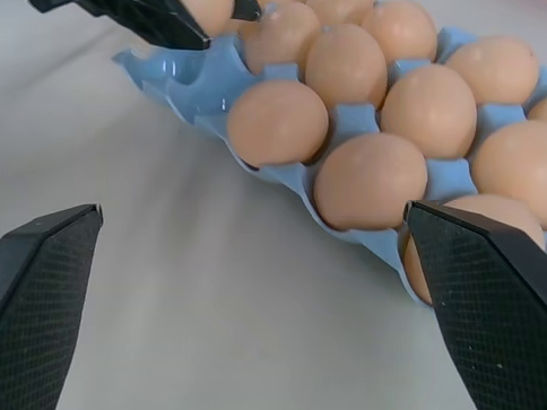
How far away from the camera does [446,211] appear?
93 mm

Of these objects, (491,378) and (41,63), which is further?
(41,63)

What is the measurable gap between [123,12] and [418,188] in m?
0.143

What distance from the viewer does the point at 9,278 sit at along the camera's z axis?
0.062 meters

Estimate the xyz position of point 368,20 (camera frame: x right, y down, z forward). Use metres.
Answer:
(0.048, -0.093, 0.224)

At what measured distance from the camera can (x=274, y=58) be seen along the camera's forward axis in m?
0.213

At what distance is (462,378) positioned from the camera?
0.084m

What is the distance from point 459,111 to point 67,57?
0.241m

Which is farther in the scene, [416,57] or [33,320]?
[416,57]

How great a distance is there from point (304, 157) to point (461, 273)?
11.2 centimetres

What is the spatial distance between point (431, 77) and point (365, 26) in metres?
0.056

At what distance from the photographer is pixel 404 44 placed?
0.215 m

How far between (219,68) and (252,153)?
0.199 feet

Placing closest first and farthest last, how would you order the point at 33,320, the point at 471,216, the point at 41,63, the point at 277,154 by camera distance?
the point at 33,320 → the point at 471,216 → the point at 277,154 → the point at 41,63

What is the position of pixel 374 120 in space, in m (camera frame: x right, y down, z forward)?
(0.043, -0.036, 0.193)

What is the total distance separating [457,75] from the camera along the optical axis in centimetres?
19.5

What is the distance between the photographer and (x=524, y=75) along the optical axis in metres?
0.197

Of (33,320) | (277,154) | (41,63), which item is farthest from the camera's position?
(41,63)

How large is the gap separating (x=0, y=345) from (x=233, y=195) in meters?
0.171

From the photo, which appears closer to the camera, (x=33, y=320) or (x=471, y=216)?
(x=33, y=320)

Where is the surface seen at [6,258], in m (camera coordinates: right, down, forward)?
(-0.042, 0.008, 0.066)

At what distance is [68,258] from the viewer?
0.079m

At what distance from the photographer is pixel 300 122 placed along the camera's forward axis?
0.183 meters
